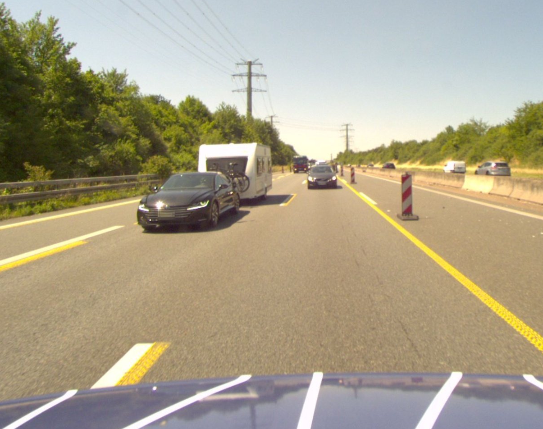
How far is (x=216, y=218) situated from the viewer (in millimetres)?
10907

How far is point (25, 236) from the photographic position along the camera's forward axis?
11.7 meters

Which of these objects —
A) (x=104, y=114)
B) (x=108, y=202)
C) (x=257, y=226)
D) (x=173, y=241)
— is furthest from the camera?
(x=104, y=114)

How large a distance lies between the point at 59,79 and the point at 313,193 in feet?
62.7

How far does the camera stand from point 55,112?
25.9 meters

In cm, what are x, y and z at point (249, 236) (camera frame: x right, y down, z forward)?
(-43, 49, 984)

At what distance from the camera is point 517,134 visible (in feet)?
195

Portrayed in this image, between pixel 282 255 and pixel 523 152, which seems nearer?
pixel 282 255

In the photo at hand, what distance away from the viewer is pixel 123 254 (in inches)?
339

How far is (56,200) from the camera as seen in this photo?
62.5 feet

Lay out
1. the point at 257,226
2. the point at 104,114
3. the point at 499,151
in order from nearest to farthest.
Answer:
the point at 257,226
the point at 104,114
the point at 499,151

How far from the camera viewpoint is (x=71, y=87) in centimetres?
3279

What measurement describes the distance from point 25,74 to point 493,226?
2683cm

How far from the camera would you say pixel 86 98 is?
1362 inches

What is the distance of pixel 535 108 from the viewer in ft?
188

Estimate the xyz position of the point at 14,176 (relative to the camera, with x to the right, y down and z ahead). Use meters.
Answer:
(-12.87, -2.09, 22.47)

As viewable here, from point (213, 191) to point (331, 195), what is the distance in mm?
9399

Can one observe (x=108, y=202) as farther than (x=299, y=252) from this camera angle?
Yes

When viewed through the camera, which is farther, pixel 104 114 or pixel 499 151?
pixel 499 151

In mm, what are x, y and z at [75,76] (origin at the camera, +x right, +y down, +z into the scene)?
(-13462, -9772, 29609)

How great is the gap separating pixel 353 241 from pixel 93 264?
16.1ft

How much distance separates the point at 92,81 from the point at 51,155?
43.5 feet

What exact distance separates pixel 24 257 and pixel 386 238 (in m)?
7.30
